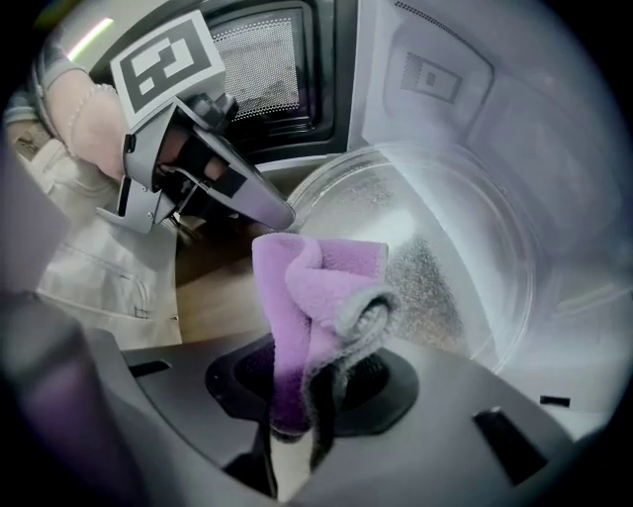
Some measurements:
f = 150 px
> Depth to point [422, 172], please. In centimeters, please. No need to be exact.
approx. 13 centimeters
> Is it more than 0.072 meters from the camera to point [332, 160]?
yep
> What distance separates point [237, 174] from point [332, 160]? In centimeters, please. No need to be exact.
approx. 11 centimeters
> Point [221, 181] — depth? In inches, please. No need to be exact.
approx. 3 inches
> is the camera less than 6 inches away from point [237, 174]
yep
